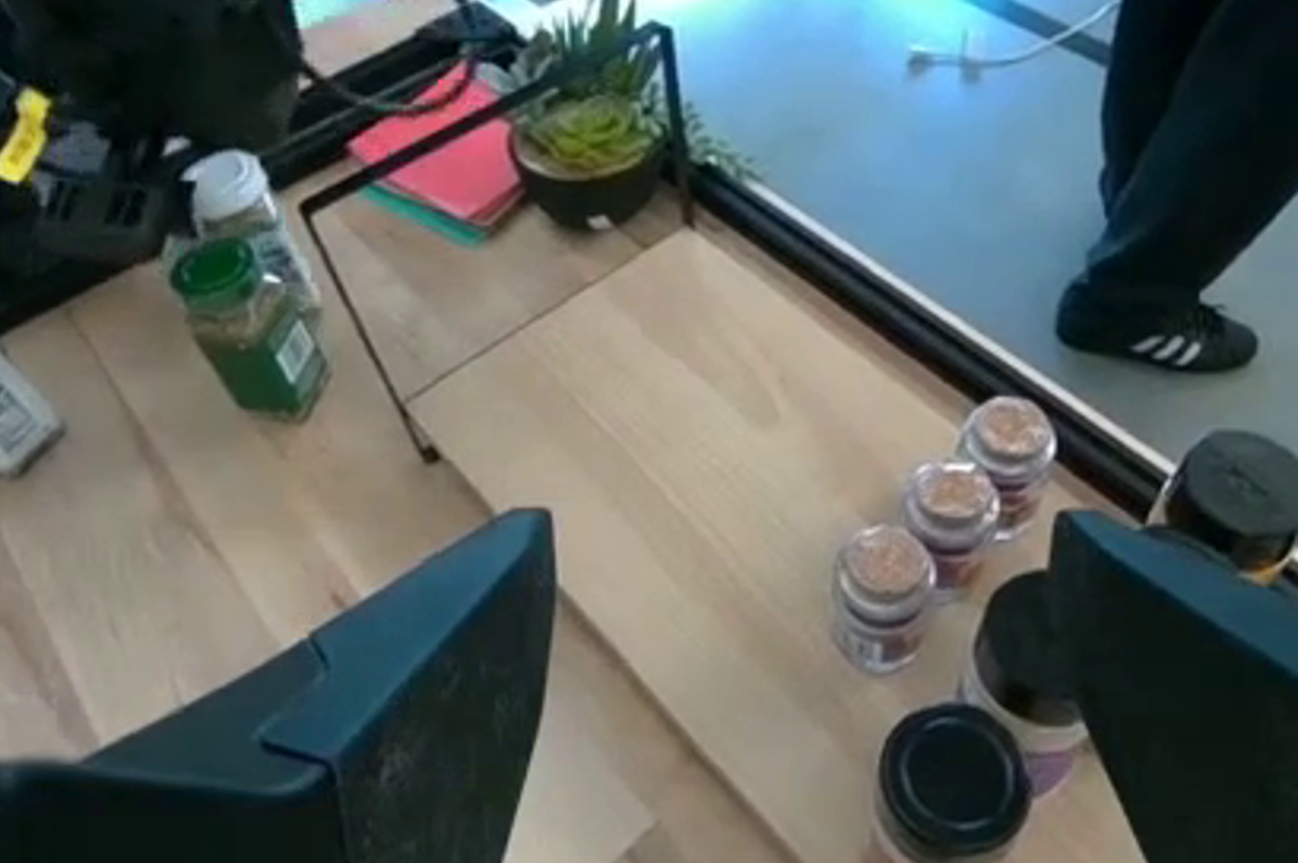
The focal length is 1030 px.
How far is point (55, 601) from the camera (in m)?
0.529
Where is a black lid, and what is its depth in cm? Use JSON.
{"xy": [950, 772], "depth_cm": 30.1}
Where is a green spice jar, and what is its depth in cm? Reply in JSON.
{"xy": [252, 318], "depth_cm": 53.4}
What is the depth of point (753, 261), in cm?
65.8
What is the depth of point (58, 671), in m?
0.503
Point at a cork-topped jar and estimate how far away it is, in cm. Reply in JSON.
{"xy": [950, 496], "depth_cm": 41.2}
